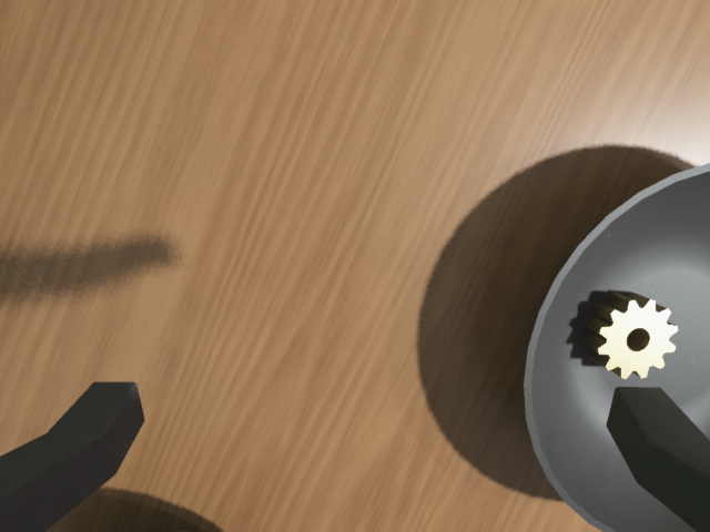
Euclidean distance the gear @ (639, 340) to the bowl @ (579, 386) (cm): 3
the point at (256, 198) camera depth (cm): 23
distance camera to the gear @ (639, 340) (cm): 25
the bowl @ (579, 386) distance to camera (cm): 25
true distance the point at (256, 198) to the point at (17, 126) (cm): 10
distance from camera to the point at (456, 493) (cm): 26
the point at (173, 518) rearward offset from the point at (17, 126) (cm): 4
